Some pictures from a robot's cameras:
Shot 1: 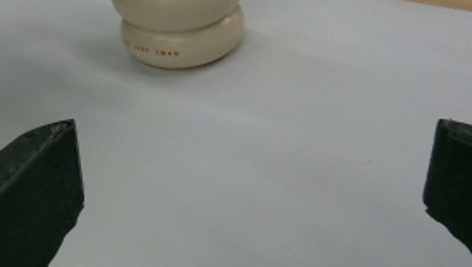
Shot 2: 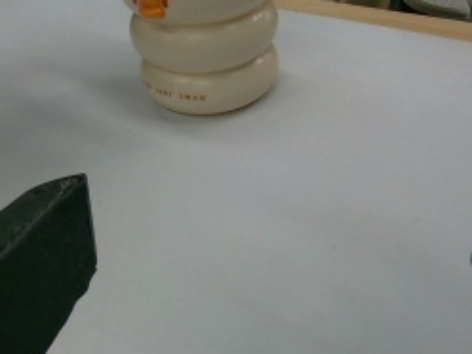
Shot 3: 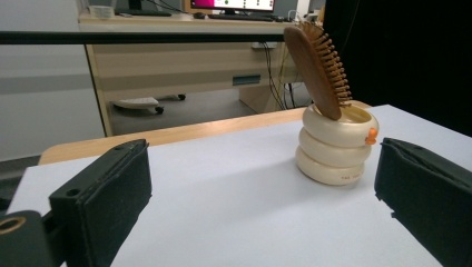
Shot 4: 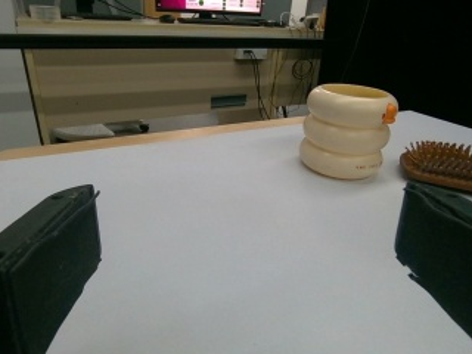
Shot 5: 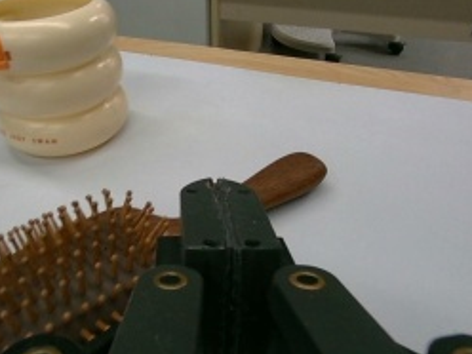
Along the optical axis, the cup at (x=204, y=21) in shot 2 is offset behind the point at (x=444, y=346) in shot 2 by 8.5 centimetres.
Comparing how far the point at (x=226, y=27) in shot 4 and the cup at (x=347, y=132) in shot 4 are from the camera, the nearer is the cup at (x=347, y=132) in shot 4.
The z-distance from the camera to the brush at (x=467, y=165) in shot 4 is 39.0 centimetres.
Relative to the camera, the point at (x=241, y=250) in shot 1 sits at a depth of 17.9 centimetres.
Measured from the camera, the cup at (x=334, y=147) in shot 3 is 31.9 centimetres away.
